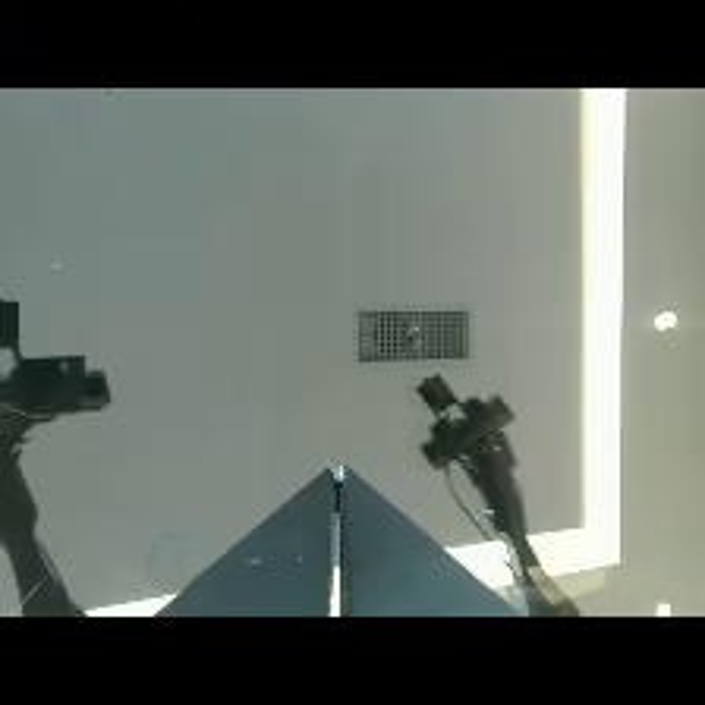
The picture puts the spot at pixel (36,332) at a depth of 17.1 inches.
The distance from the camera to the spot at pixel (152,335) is 17.8 inches.
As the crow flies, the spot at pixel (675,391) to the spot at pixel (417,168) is 11.5 inches.
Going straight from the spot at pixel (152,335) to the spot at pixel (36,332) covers 2.6 inches.
